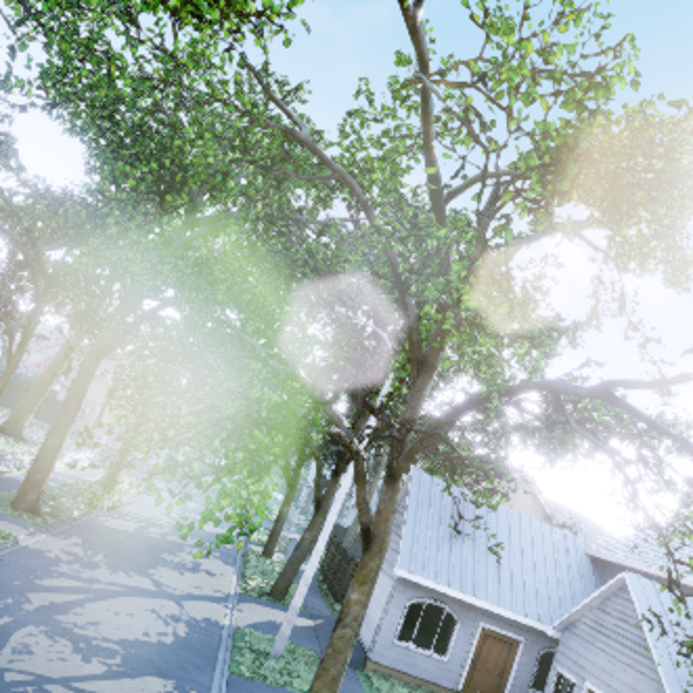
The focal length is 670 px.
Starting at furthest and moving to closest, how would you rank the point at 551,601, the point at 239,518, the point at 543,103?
1. the point at 551,601
2. the point at 239,518
3. the point at 543,103

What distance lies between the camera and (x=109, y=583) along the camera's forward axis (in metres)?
22.1

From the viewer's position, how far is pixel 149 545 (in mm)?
30262

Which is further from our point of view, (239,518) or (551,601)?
(551,601)

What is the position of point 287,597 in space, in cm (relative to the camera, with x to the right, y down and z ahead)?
(-213, 1038, 2923)

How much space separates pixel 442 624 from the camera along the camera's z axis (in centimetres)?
2271

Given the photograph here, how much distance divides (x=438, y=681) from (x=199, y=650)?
825 centimetres

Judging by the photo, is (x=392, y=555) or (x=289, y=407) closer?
(x=289, y=407)

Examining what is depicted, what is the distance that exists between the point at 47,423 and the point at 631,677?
2435 inches

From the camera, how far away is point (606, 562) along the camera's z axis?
25419 millimetres

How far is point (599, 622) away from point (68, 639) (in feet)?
45.3

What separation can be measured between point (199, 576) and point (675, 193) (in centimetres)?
2372

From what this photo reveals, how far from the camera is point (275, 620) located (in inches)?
978

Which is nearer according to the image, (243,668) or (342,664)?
(342,664)

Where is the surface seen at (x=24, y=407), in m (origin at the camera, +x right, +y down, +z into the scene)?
(-20.42, 3.77, 47.63)

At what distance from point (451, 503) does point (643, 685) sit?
10.2 meters

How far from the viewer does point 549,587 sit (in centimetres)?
2388

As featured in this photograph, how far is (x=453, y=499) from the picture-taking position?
24613 mm

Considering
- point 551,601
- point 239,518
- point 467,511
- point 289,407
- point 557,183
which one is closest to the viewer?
point 557,183

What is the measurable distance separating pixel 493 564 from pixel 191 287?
1475cm

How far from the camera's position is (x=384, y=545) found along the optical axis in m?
12.9

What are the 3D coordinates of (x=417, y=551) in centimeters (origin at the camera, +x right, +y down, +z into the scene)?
(262, 693, 2312)

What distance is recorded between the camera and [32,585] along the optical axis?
19.2 meters
